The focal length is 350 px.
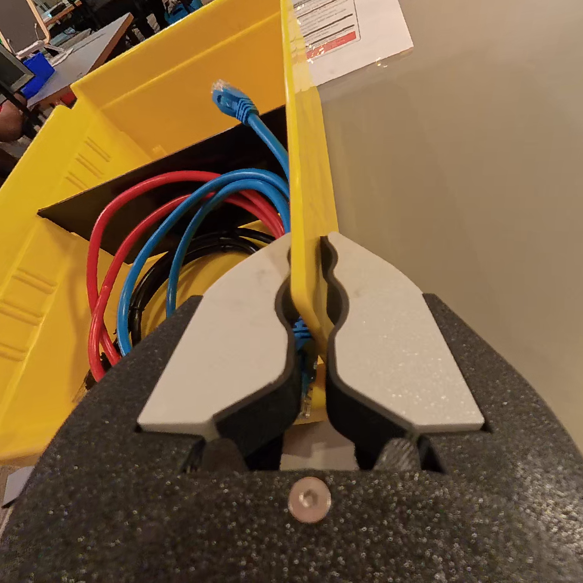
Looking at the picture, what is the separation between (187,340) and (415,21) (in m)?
0.381

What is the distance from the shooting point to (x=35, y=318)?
232 mm

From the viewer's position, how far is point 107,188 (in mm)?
231

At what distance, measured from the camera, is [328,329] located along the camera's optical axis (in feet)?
0.403

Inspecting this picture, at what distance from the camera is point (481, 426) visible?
0.209ft

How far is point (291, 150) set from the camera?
0.127 meters

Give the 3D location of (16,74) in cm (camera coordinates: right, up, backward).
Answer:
(-109.8, 88.8, -140.1)

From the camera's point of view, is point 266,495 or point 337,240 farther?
point 337,240

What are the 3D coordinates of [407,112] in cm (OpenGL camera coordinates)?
(9.2, 14.1, -25.3)

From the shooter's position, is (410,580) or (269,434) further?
(269,434)

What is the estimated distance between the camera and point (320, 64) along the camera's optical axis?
34.3cm

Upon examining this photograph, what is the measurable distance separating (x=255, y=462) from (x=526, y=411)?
145mm

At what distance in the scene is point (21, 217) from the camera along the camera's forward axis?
0.241 meters

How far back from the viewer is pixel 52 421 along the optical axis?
0.223m

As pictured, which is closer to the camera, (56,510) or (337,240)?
(56,510)

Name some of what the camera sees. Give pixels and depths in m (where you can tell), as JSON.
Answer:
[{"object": "yellow bin", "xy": [185, 83], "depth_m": 0.297}, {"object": "cords", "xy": [185, 208]}, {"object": "blue plug", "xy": [303, 352]}, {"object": "black slab", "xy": [149, 195], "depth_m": 0.236}]

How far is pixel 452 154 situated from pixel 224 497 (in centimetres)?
23.4

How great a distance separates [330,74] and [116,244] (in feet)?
0.835
